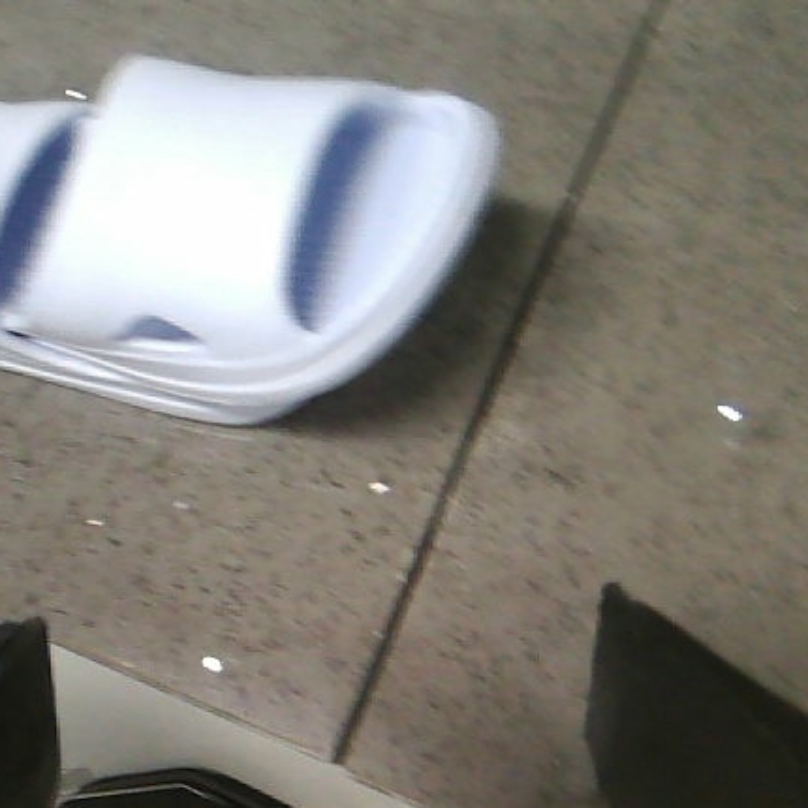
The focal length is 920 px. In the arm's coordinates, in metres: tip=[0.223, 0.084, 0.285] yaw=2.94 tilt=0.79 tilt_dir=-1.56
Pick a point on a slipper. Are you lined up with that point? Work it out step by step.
Slipper: pixel (200, 245)
Where the gripper would land if it went straight down: (453, 768)
Error right in the picture ≈ -0.052 m
Error up in the picture ≈ 0.136 m
Picture right, in the arm's axes = (cos(yaw), sin(yaw)) = (cos(2.94), sin(2.94)) = (-0.980, 0.200)
Picture up, in the arm's axes = (-sin(yaw), cos(yaw)) = (-0.200, -0.980)
Move = error right × picture right + error up × picture up = -0.052 × (-0.980, 0.200) + 0.136 × (-0.200, -0.980) = (0.024, -0.144) m
Goal = tip + move = (0.223, 0.084) + (0.024, -0.144) = (0.247, -0.060) m
Length of the move = √(0.024² + (-0.144)²) = 0.146 m
Lined up (within 0.02 m)? 0.146 ≥ 0.02, so no
